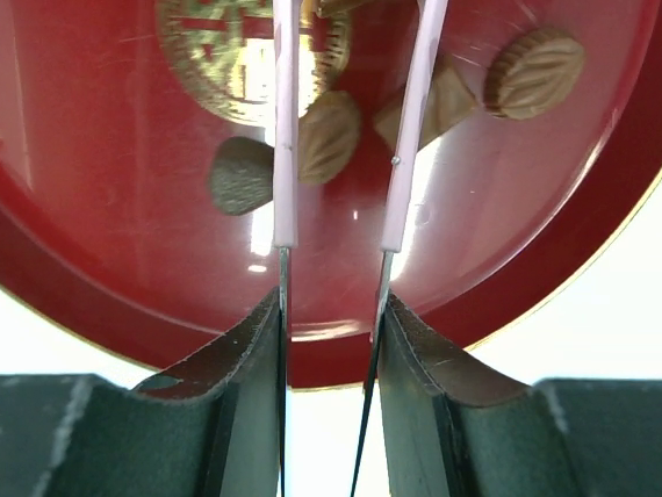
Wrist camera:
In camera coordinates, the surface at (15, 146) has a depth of nineteen centimetres.
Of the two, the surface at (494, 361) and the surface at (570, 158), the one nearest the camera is the surface at (570, 158).
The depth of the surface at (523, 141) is seventeen centimetres.
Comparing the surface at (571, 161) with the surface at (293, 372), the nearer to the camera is the surface at (293, 372).
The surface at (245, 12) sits sixteen centimetres from the camera.
